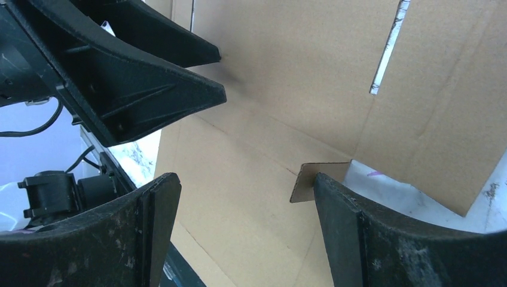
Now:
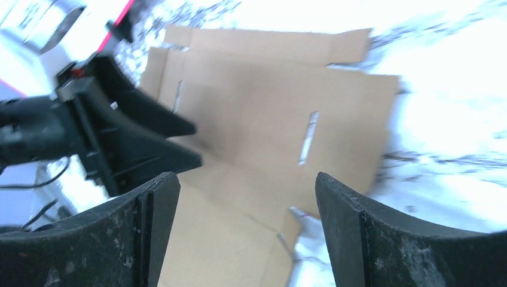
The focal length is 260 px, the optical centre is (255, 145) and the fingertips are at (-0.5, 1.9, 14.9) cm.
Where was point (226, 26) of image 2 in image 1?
out of view
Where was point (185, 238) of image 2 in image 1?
[212, 193]
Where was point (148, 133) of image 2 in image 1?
[138, 54]
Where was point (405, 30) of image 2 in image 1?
out of view
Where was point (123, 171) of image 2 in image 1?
[115, 111]
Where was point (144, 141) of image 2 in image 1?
[136, 66]
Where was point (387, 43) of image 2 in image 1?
out of view
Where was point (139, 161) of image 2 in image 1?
[136, 96]
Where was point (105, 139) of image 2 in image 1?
[78, 64]
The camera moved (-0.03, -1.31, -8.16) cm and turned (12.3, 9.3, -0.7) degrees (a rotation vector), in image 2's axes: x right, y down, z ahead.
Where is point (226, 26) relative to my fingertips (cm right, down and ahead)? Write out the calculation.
Same point in image 1: out of view, so can't triangulate
Estimated depth ~ 29.9 cm
Right of the camera = (x - centre x) * depth / focal length = (226 - 255) * 29.9 / 260 = -3.3 cm
Down from the camera = (y - centre y) * depth / focal length = (26 - 145) * 29.9 / 260 = -13.7 cm
Offset = (right, down, depth) - fingertips = (-3.3, -13.7, 29.9) - (-0.5, 1.9, 14.9) = (-2.8, -15.6, 15.0) cm
If I closed now, would that point be between the fingertips? no
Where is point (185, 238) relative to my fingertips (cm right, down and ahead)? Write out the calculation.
Same point in image 1: (212, 193)
Lens distortion: small
Without the rotation = (212, 193) rotated by (-12.3, -9.3, 0.7) degrees = (161, 257)
Parallax in x = 161 - 185 = -24 px
Pixels from centre = 161 - 255 = -94 px
Depth = (focal length * move right - pixels from centre * move ahead) / parallax = (260 * (-0.03) - (-94) * (-8.16)) / (-24) = (-7.8 - 767.04) / (-24) = -774.84 / (-24) = 32.3 cm
Right of the camera = (x - centre x) * depth / focal length = (185 - 255) * 32.3 / 260 = -8.7 cm
Down from the camera = (y - centre y) * depth / focal length = (238 - 145) * 32.3 / 260 = 11.6 cm
Offset = (right, down, depth) - fingertips = (-8.7, 11.6, 32.3) - (-0.5, 1.9, 14.9) = (-8.2, 9.7, 17.4) cm
If I closed now, would that point be between the fingertips? no
